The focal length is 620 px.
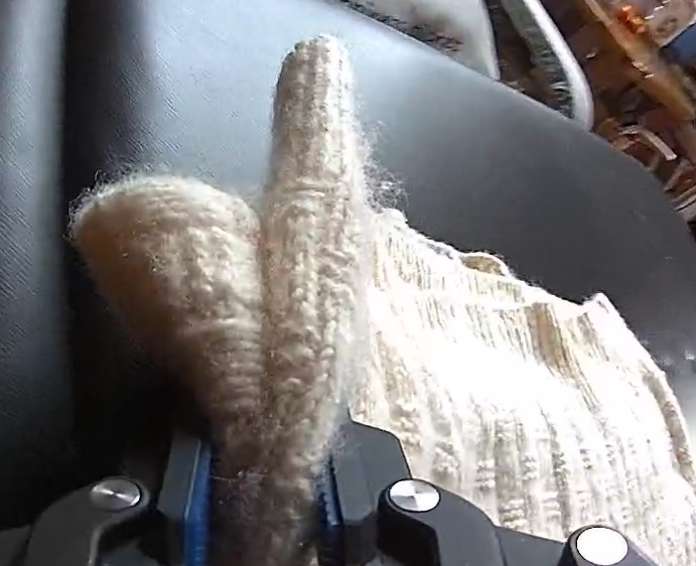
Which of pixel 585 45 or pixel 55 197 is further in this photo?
pixel 585 45

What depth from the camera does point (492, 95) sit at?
1.855ft

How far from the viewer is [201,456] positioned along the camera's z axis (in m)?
0.093

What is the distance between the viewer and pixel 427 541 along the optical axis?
8.0 cm

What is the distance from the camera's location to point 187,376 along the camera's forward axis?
10.4cm

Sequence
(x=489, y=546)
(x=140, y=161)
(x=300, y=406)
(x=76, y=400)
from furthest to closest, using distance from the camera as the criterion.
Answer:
(x=140, y=161) → (x=76, y=400) → (x=300, y=406) → (x=489, y=546)

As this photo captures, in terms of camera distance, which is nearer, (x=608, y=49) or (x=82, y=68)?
(x=82, y=68)

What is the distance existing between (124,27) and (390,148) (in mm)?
190

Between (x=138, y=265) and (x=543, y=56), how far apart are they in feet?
2.894

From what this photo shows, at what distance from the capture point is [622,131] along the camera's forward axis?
1374 millimetres

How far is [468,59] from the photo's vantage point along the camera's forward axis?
2.960 ft

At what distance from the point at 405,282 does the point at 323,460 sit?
204 millimetres

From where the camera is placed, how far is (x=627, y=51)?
3.816 ft

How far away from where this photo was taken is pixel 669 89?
133.3cm

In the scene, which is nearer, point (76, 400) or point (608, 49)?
point (76, 400)

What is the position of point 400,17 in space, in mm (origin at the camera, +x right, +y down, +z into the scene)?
(79, -359, 792)

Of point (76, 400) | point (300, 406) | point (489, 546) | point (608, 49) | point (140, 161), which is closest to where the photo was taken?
point (489, 546)

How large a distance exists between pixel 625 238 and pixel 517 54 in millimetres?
422

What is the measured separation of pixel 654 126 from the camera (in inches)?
58.01

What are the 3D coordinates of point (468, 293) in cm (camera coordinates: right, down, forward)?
(6.3, 0.6, 32.0)

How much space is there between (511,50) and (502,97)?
0.417 meters

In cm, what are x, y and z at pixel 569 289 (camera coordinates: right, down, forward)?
(18.6, 0.9, 49.8)
